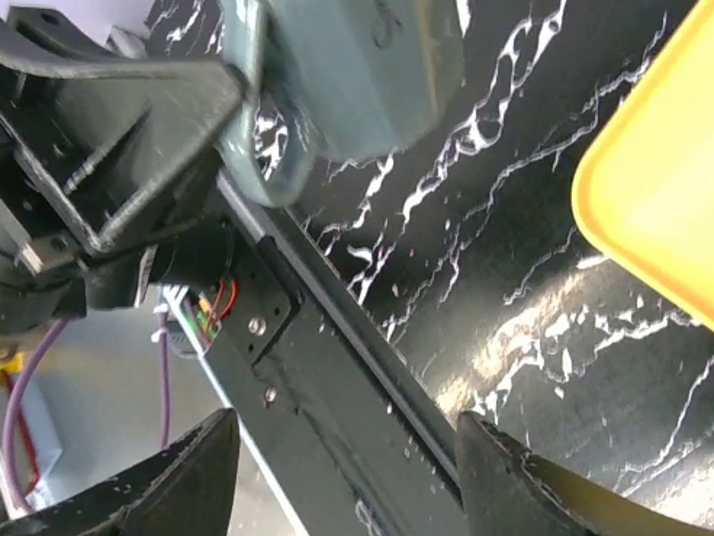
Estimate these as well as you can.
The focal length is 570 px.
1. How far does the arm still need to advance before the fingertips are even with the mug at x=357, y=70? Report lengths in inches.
4.3 inches in the pointing direction.
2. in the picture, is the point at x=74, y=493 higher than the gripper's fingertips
No.
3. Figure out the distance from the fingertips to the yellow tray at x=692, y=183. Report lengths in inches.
approx 8.7 inches
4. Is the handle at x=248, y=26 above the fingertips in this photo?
Yes.
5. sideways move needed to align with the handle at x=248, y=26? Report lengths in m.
0.029 metres to the left to line up with the handle at x=248, y=26.
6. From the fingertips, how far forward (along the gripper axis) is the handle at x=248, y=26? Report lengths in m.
Something like 0.100 metres.
